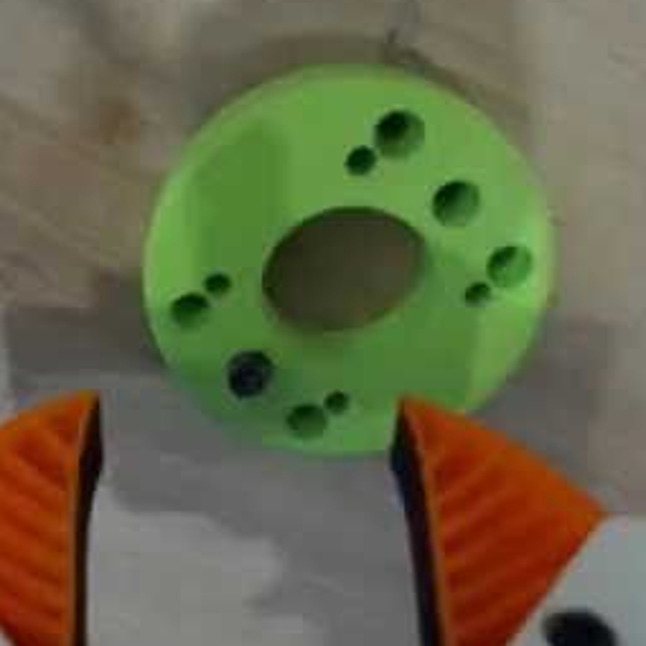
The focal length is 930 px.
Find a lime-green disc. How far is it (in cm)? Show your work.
Position in the image: (349, 136)
Edge pixels: (159, 341), (529, 173)
Apparent size = √((529 - 159)² + (341 - 173)²) = 406 px
True size ≈ 8.5 cm
Depth = focal length × true size / apparent size = 930 × 8.5 / 406 = 19.5 cm
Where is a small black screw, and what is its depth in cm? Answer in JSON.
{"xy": [253, 370], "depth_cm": 21.4}
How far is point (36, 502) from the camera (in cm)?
14.5
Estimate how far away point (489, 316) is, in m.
0.20
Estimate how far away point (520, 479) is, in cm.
14.9
